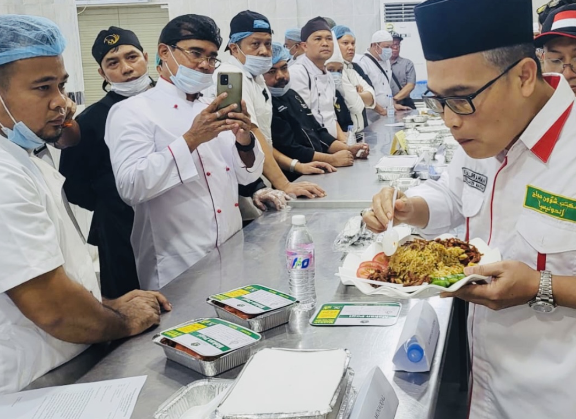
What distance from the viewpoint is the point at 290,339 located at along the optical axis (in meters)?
1.78

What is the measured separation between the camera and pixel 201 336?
1.67 m

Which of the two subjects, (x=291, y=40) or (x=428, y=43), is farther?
(x=291, y=40)

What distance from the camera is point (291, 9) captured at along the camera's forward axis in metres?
9.52

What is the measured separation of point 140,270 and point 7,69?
1334 mm

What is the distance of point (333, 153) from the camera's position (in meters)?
4.78

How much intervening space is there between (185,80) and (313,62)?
2.45 m

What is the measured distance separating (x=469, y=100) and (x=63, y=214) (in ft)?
3.65

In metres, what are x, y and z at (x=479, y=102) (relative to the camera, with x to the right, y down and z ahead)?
(0.39, -0.22, 1.36)

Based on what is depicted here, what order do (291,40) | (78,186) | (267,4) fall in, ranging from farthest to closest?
(267,4), (291,40), (78,186)

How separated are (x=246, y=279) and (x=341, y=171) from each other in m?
2.04

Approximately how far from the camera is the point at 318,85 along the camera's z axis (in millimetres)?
5079

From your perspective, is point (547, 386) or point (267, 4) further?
point (267, 4)

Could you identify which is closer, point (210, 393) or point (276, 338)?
point (210, 393)

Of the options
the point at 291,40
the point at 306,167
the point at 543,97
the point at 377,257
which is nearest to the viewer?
the point at 543,97

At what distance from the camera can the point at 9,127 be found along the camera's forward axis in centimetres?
180

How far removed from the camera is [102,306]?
177 cm

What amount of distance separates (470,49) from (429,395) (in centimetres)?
75

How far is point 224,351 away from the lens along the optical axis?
1.58m

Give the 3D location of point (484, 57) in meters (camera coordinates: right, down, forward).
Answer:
(0.40, -0.31, 1.35)

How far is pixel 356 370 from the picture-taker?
156cm

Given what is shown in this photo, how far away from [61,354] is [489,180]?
116 cm

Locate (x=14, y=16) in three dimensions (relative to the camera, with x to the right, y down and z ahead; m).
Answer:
(-0.73, -0.51, 1.83)
